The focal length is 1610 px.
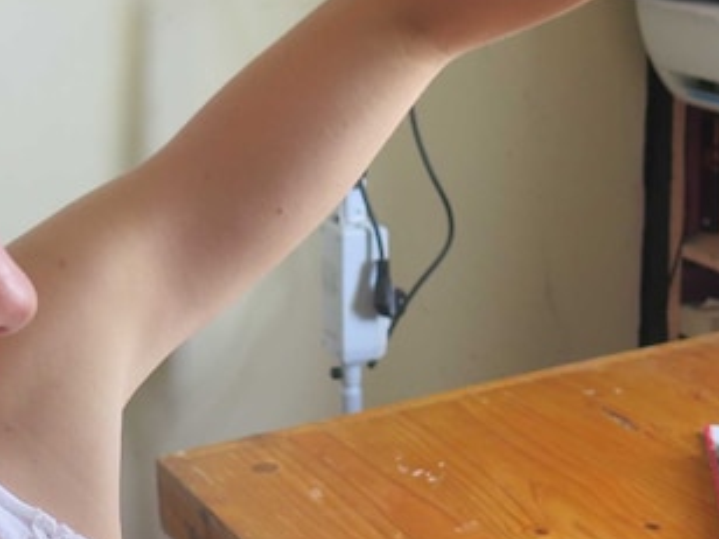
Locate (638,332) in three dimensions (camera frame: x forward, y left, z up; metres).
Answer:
(2.44, -0.43, -0.10)

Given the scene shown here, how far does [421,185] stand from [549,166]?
0.21m

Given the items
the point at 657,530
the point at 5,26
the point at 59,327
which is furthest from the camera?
the point at 5,26

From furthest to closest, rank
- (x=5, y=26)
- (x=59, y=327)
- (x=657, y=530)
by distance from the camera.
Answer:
(x=5, y=26) > (x=657, y=530) > (x=59, y=327)

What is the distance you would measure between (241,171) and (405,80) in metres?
0.11

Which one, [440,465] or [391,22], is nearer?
[391,22]

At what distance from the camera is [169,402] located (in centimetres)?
211

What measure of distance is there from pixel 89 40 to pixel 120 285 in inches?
41.9

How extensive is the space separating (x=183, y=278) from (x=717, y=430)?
490 millimetres

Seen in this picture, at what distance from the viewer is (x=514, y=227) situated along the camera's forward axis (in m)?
2.29

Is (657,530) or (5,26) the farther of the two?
(5,26)

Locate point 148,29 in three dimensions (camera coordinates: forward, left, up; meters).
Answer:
(1.98, 0.26, 0.29)

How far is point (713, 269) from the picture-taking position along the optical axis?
2.32 metres

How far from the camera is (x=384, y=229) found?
2.10 metres

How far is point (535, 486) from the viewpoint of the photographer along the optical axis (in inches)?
47.3

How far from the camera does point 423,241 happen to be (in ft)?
7.30

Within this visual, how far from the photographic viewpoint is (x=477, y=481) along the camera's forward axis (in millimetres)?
1210

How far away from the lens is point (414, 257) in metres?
2.23

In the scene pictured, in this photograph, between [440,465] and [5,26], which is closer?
[440,465]

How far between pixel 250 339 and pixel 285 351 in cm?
6

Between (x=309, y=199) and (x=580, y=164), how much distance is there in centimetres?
137

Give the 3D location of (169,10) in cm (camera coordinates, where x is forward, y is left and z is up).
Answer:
(198, 23, 31)

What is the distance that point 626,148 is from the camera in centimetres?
234
